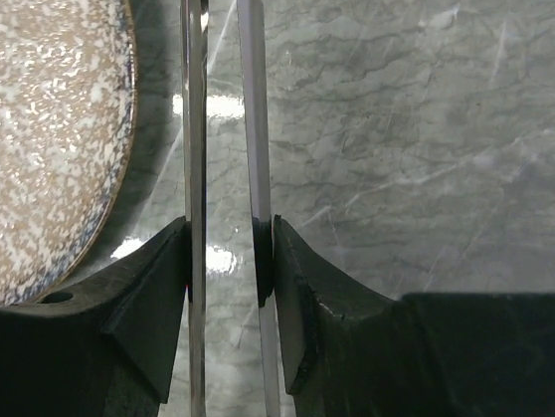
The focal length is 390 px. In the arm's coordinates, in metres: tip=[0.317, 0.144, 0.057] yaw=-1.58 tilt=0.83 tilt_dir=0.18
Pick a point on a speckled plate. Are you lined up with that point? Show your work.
Speckled plate: pixel (28, 108)
Where the gripper would land if it went straight down: (254, 209)
Error right in the image ≈ -0.120 m
Error up in the image ≈ 0.052 m
Image right, in the arm's axes = (cos(yaw), sin(yaw)) = (cos(-1.58), sin(-1.58)) = (-0.009, -1.000)
Image up, in the arm's axes = (-sin(yaw), cos(yaw)) = (1.000, -0.009)
Move = error right × image right + error up × image up = -0.120 × (-0.009, -1.000) + 0.052 × (1.000, -0.009) = (0.053, 0.120) m
Goal = tip + move = (0.317, 0.144) + (0.053, 0.120) = (0.370, 0.264) m
Length of the move = √(0.053² + 0.120²) = 0.131 m
Lined up (within 0.02 m)? 0.131 ≥ 0.02, so no
